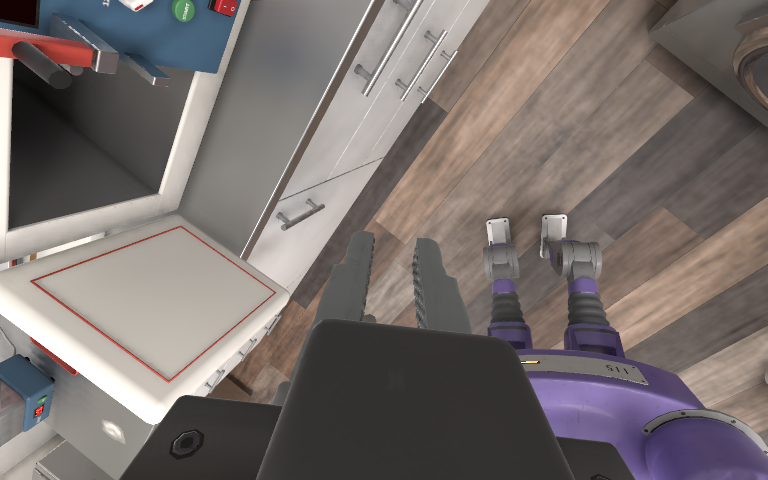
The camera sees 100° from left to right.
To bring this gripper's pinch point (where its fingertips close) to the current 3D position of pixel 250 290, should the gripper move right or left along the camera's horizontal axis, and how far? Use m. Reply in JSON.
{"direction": "left", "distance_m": 0.215}

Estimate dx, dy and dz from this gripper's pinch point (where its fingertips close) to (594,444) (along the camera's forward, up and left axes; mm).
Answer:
(-110, -32, -33)

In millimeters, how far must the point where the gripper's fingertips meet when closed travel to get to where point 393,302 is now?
1452

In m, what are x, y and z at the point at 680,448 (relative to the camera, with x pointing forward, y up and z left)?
(0.470, -0.302, -0.429)

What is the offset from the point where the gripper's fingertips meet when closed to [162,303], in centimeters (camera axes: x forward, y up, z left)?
(25.3, -7.8, 29.3)

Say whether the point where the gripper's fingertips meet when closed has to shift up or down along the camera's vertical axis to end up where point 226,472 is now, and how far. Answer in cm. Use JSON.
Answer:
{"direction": "down", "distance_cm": 3.0}

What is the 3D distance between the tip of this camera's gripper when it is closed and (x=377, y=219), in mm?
1293

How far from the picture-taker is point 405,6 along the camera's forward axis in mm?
465

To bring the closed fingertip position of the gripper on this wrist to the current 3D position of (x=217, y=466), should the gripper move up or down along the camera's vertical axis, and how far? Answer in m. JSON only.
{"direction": "down", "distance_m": 0.029}

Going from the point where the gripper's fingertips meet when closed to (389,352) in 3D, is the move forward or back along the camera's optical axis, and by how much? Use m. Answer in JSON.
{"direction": "back", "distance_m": 0.124}

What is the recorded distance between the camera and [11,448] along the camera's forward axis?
1.628m

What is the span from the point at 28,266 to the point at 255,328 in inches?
10.37

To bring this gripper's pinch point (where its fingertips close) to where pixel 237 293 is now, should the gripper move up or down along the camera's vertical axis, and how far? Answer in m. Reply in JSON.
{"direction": "down", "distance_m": 0.076}

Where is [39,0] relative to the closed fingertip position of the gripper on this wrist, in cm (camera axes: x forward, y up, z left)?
(8.2, 19.0, 27.1)

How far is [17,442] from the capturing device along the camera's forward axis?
64.49 inches

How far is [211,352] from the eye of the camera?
15.90 inches

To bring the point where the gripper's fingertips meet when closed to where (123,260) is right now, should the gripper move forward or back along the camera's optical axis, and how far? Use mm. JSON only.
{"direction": "forward", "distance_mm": 273}

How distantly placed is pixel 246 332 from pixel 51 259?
0.803 feet

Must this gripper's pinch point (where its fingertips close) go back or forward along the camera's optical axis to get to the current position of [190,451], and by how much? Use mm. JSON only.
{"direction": "back", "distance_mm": 118}

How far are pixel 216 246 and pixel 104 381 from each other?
250 mm
